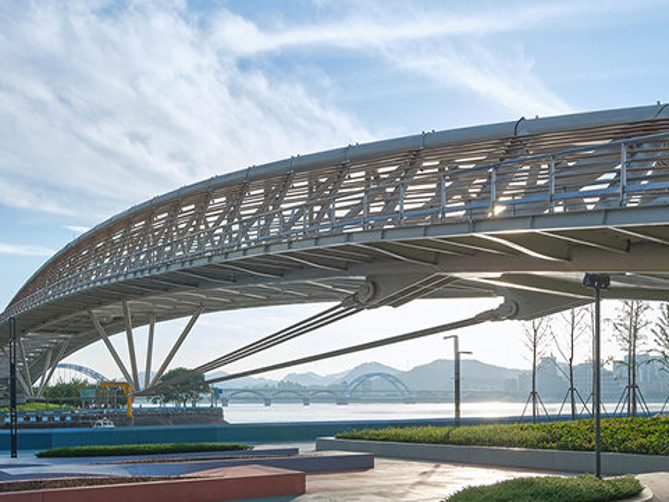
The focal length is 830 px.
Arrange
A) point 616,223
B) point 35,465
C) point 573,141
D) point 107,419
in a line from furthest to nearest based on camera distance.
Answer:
point 107,419, point 573,141, point 35,465, point 616,223

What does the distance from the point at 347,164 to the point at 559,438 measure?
12.9m

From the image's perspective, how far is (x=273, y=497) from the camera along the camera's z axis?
1592 centimetres

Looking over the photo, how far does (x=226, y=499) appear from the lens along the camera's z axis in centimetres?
1523

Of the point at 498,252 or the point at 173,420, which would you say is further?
the point at 173,420

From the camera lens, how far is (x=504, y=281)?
27.6m

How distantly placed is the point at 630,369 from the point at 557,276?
24.2m

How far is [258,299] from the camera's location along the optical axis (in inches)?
1837

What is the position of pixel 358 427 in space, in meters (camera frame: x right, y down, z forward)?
(1.16, 9.10, 43.21)

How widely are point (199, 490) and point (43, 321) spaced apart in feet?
148

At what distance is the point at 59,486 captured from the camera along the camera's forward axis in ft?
47.5

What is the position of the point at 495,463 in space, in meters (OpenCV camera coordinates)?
(4.60, 6.13, 24.59)

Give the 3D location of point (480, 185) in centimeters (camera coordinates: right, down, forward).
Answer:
(516, -234, 3014)

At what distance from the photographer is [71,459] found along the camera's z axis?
80.2ft

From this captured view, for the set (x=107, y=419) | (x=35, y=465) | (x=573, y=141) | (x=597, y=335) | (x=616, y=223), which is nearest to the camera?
(x=597, y=335)

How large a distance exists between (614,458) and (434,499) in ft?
25.4

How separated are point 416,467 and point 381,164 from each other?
1200 cm

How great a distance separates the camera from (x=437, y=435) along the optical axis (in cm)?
2750

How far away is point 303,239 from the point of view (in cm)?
2730

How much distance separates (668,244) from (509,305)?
12.1m

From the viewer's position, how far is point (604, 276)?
1672 cm

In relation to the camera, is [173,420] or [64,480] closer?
[64,480]

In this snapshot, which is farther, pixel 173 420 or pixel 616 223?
pixel 173 420
